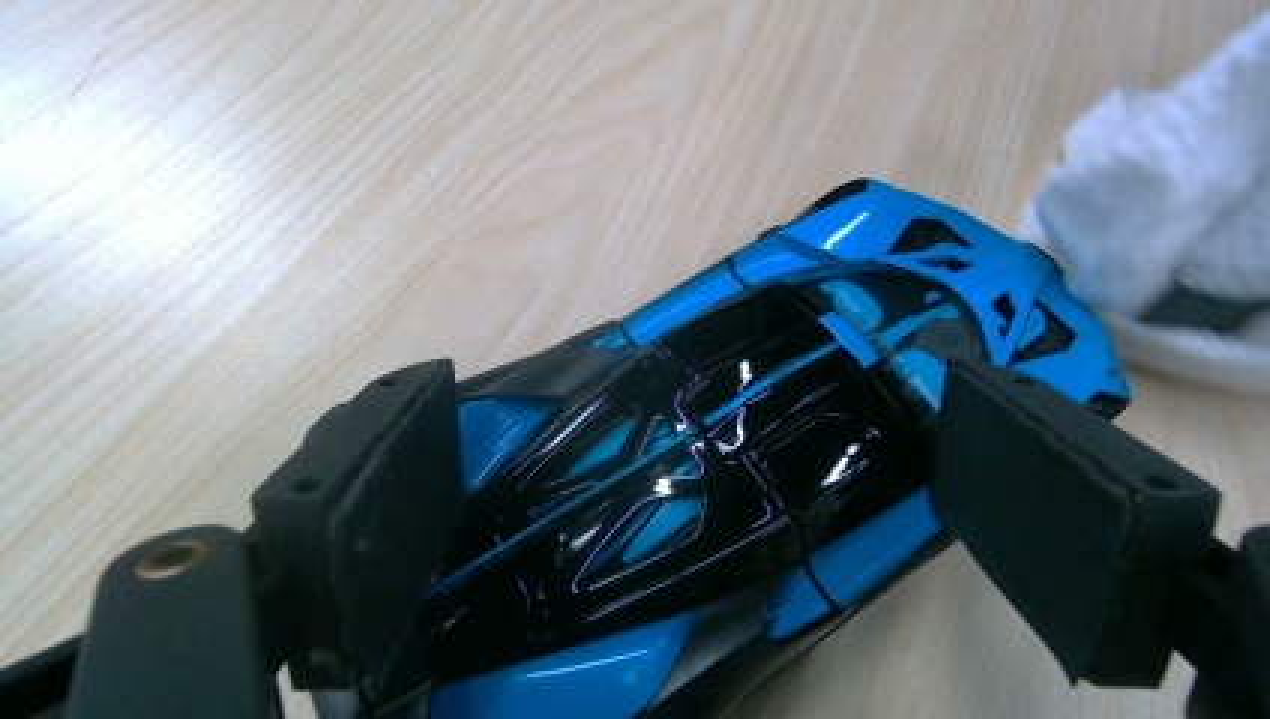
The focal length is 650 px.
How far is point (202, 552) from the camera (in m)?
0.06
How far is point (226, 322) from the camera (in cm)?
15.2
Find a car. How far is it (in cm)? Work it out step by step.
Pixel: (699, 453)
Edges: (653, 303), (824, 633)
Size in the image = √((824 - 653)² + (633 - 303)²) = 372 px
True size ≈ 5.4 cm
Depth = focal length × true size / size in the image = 650 × 5.4 / 372 = 9.4 cm
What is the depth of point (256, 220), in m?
0.17
